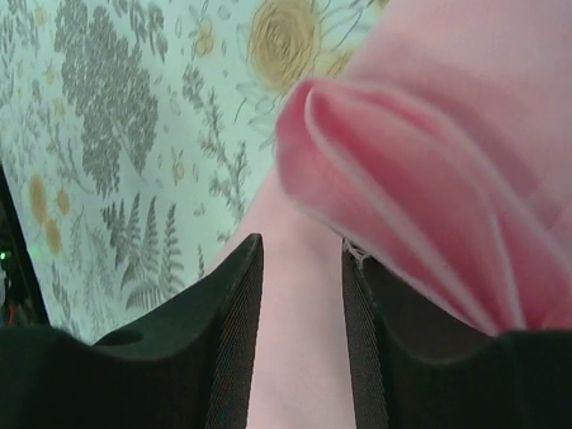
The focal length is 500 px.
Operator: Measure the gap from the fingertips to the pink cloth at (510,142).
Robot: 6.5 cm
